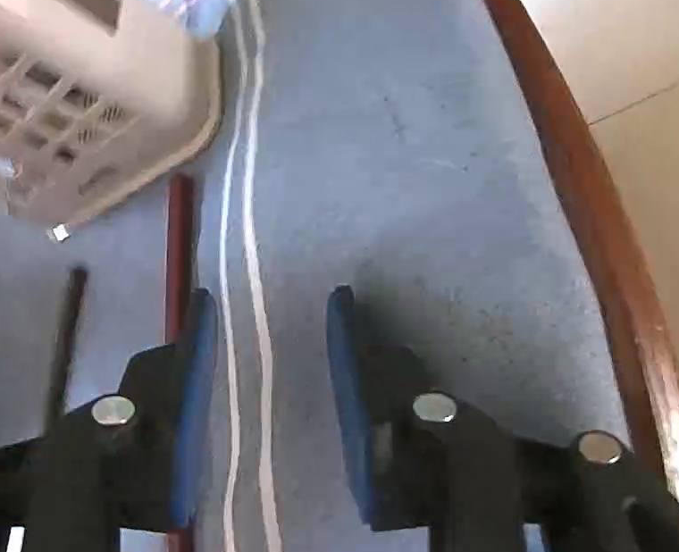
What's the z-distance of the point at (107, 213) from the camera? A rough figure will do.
About 247 millimetres
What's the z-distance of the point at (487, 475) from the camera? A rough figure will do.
About 71 millimetres
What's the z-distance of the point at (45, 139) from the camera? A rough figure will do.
About 198 millimetres
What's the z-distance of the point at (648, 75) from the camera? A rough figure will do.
About 563 millimetres
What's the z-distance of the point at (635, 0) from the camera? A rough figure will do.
About 586 millimetres
